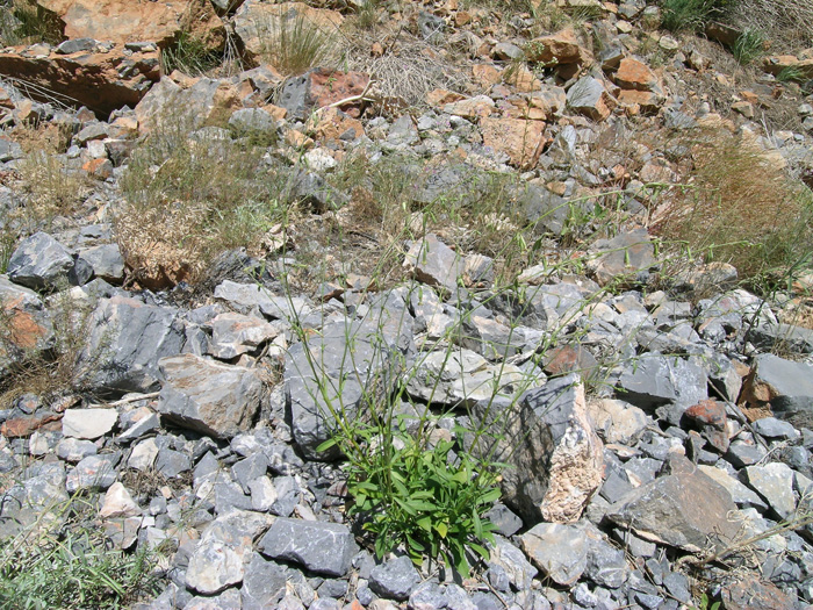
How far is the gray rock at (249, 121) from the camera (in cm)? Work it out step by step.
Edge pixels: (228, 122), (276, 122)
True size ≈ 33.5 cm
Size in the image = 276 - 228 = 48 px
Focal length ≈ 600 px
Distance from the camera = focal length × true size / size in the image = 600 × 33.5 / 48 = 418.8 cm
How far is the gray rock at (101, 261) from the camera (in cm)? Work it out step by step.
Edge pixels: (79, 256), (122, 256)
True size ≈ 22.1 cm
Size in the image = 122 - 79 = 43 px
Distance from the camera = focal length × true size / size in the image = 600 × 22.1 / 43 = 308.4 cm
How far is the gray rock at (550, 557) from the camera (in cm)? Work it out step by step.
Edge pixels: (521, 546), (588, 546)
True size ≈ 23.3 cm
Size in the image = 588 - 521 = 67 px
Distance from the camera = focal length × true size / size in the image = 600 × 23.3 / 67 = 208.7 cm
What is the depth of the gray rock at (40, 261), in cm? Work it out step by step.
Edge pixels: (8, 263), (74, 263)
True size ≈ 31.1 cm
Size in the image = 74 - 8 = 66 px
Distance from the camera = focal length × true size / size in the image = 600 × 31.1 / 66 = 282.7 cm
